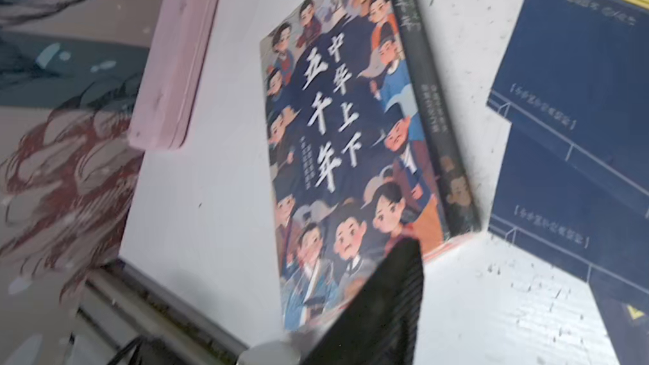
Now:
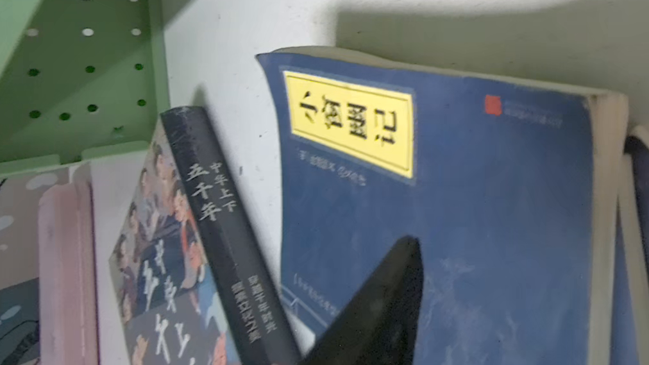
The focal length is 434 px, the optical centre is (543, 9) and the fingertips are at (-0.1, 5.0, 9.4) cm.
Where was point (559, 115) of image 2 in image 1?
out of view
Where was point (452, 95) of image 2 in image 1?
out of view
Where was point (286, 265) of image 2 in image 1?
[502, 76]
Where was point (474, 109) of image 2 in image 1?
out of view
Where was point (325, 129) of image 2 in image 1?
out of view
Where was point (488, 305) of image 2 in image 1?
out of view
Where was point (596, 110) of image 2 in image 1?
out of view
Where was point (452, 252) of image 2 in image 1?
out of view
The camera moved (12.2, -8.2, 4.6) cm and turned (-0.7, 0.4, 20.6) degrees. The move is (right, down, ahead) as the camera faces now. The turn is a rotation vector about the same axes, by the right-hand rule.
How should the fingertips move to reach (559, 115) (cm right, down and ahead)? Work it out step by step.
Same point in image 1: out of view, so can't triangulate
Depth by eye ~ 12.5 cm
Right of the camera ~ 0.4 cm
Down from the camera ~ 2.9 cm
Offset = (right, down, depth) - fingertips = (0.4, 2.9, 12.5) - (-0.1, 5.0, 9.4) = (0.5, -2.1, 3.1) cm
Is that point where the fingertips would close? no
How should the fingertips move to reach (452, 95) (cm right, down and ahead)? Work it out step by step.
Same point in image 1: out of view, so can't triangulate
Depth by eye ~ 15.3 cm
Right of the camera ~ -3.2 cm
Down from the camera ~ 2.8 cm
Offset = (right, down, depth) - fingertips = (-3.2, 2.8, 15.3) - (-0.1, 5.0, 9.4) = (-3.1, -2.2, 5.9) cm
Is that point where the fingertips would close? no
